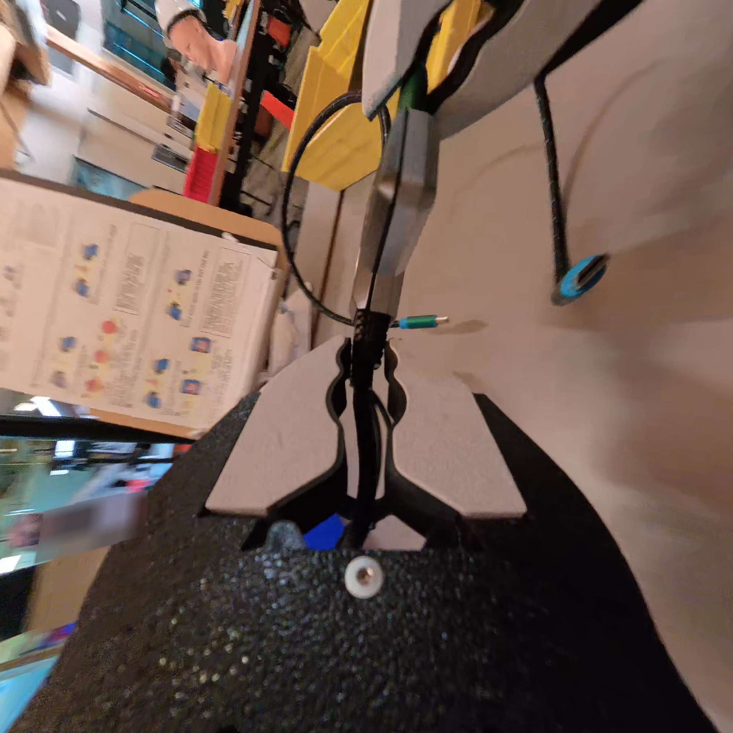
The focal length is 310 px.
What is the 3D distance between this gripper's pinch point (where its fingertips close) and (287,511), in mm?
91

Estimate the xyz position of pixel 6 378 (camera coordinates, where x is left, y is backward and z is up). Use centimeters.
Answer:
(50.1, -42.8, -1.7)

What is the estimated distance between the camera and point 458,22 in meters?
0.316

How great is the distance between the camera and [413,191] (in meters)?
0.092

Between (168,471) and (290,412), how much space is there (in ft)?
0.101

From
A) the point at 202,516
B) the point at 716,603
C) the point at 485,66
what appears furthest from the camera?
the point at 716,603

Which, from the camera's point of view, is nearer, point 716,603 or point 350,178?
point 716,603

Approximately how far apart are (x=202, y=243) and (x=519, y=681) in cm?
52.9

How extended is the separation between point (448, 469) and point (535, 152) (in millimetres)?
318

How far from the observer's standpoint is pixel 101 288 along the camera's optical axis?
433 mm

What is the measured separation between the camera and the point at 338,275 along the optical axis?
51.3 cm

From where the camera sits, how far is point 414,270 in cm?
36.8

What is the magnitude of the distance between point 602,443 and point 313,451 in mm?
207

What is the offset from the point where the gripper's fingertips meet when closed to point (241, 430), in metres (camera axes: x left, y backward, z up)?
(0.032, 0.062, -0.027)

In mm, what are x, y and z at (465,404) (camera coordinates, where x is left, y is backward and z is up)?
(-29, -90, -11)

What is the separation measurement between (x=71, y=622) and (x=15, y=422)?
1.463 m

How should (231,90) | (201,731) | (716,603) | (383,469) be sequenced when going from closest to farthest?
(201,731) < (716,603) < (383,469) < (231,90)

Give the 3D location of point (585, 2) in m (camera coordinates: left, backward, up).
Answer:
(-0.075, -0.106, 0.125)

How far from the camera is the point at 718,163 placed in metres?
0.178

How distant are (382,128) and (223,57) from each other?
2311 millimetres

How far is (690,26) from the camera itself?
0.651 ft

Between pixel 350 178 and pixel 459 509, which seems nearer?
pixel 459 509

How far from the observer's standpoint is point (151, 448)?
1637 millimetres

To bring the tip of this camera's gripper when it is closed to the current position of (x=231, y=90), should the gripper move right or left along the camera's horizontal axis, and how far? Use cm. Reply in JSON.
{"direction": "left", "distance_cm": 70.4}

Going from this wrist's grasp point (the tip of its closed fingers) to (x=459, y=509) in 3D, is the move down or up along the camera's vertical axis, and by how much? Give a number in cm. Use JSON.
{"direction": "down", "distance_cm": 4.0}

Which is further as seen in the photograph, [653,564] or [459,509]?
[653,564]

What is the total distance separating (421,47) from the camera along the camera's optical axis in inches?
4.36
